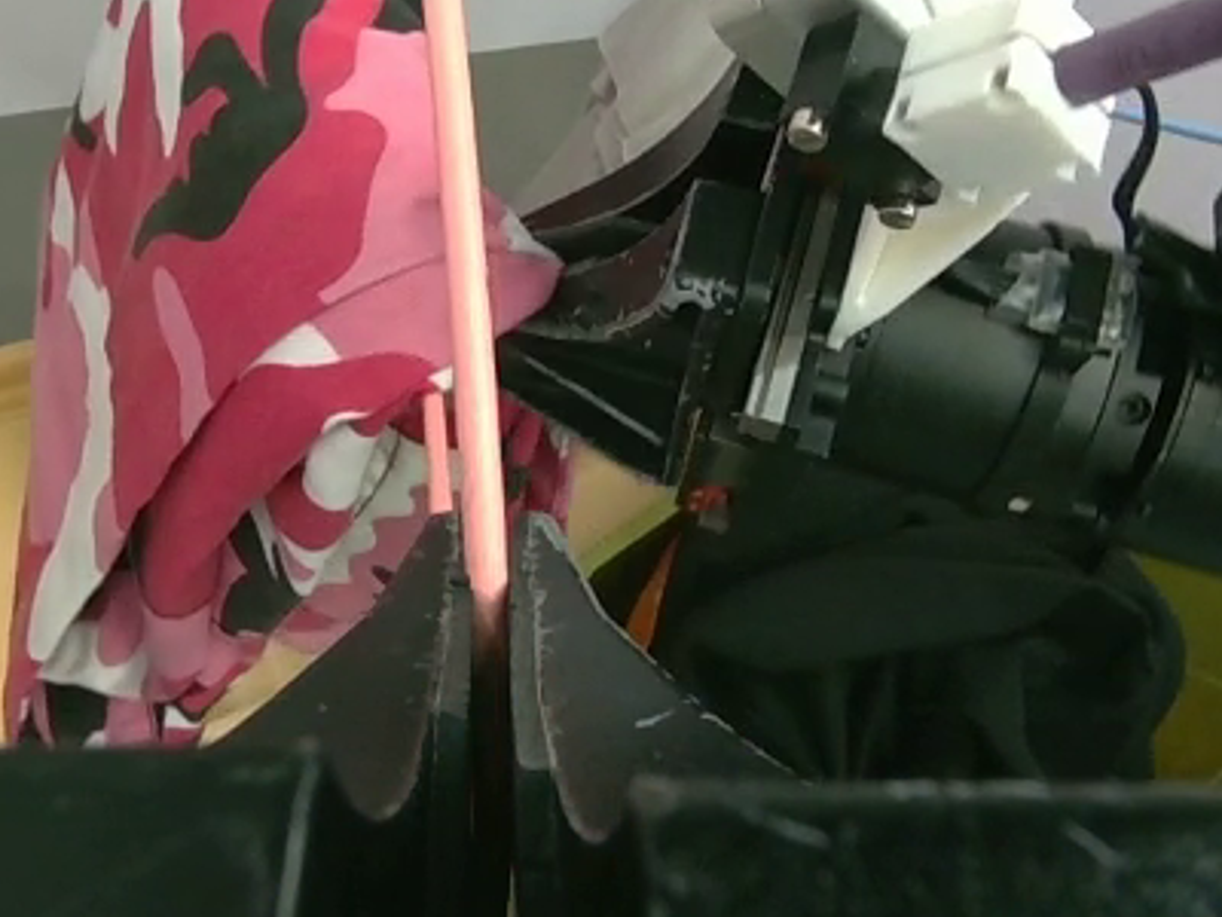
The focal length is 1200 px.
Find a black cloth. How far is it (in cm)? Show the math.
Location: (887, 634)
Edges: (671, 582), (1163, 717)
Apparent size = √((1163 - 671)² + (717 - 582)²) = 510 px
Actual size ≈ 19.5 cm
Depth = focal length × actual size / apparent size = 1200 × 19.5 / 510 = 45.9 cm
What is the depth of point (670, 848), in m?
0.03
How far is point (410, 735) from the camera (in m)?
0.08
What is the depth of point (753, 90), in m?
0.21
